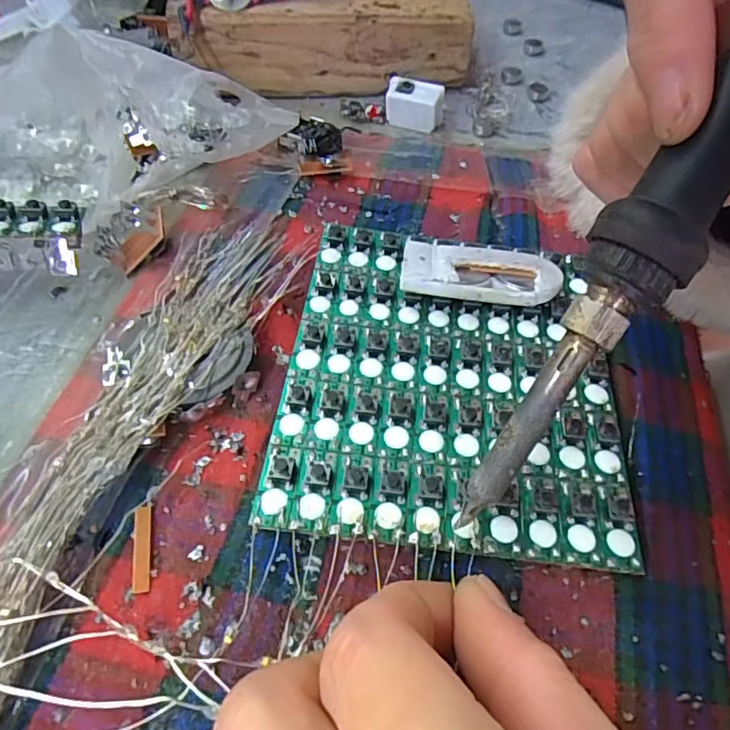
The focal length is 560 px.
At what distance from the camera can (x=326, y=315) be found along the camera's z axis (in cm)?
17.6

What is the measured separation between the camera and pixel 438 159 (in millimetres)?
252

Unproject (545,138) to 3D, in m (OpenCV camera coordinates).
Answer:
(0.090, -0.113, 0.273)

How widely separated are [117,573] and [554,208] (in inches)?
7.93

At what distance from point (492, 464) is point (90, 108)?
0.718 feet

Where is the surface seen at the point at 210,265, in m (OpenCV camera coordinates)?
(-0.051, -0.033, 0.186)

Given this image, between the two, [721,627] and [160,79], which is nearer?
[721,627]

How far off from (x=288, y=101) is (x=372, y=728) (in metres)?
0.280

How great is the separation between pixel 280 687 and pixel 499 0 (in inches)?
16.87

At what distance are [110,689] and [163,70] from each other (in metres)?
0.195

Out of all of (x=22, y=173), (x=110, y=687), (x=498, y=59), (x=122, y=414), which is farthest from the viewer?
(x=498, y=59)

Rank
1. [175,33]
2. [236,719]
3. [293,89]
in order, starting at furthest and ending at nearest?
[293,89] → [175,33] → [236,719]

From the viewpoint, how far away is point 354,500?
0.141m

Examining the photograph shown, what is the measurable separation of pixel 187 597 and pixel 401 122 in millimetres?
226

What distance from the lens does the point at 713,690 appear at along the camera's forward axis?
0.422ft

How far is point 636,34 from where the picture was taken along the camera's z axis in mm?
112

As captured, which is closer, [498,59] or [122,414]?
[122,414]

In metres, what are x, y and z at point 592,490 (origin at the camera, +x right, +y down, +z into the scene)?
(0.060, 0.032, 0.145)

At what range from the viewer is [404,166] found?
247 mm

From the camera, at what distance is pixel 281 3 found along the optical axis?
0.258 meters

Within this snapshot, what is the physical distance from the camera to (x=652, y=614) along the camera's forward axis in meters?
0.138

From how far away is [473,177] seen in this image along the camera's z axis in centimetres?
24.1
